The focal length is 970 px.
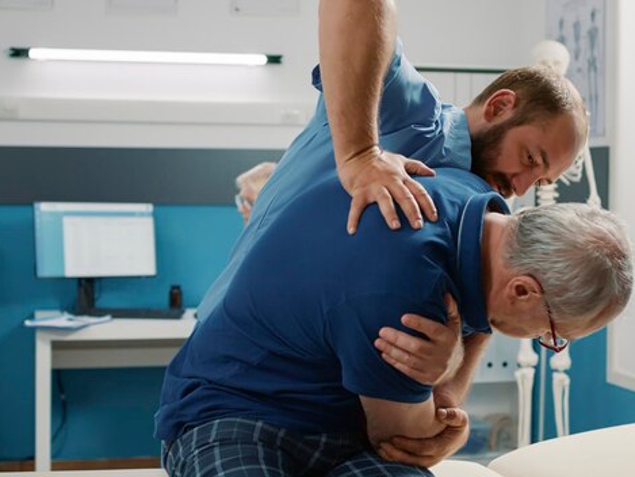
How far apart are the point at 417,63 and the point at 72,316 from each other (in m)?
1.96

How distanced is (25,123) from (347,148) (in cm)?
329

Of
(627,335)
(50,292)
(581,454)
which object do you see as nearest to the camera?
(581,454)

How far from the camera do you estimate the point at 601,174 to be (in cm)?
384

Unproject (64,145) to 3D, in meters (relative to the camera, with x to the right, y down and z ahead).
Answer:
(-1.13, -0.42, 4.40)

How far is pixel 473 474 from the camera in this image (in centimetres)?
173

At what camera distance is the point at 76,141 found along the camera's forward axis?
441cm

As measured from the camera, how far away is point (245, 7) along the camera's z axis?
4.51 meters

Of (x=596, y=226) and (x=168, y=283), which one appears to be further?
(x=168, y=283)

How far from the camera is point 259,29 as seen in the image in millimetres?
4527

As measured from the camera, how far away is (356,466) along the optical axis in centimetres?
143

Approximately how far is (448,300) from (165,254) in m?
3.34

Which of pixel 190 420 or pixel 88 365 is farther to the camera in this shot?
pixel 88 365

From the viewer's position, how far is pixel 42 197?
4.40 m

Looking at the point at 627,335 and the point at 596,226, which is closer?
the point at 596,226

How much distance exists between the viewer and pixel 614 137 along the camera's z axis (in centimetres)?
374

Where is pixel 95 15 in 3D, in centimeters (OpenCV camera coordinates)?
(-100, -100, 440)

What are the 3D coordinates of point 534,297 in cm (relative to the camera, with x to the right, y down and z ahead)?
(29, 8, 131)

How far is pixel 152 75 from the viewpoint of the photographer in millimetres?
4457

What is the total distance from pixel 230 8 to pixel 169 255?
117 cm

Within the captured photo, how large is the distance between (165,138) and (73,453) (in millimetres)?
1494

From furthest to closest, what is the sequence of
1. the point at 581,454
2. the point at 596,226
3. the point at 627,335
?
the point at 627,335
the point at 581,454
the point at 596,226

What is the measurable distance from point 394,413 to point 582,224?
0.38 meters
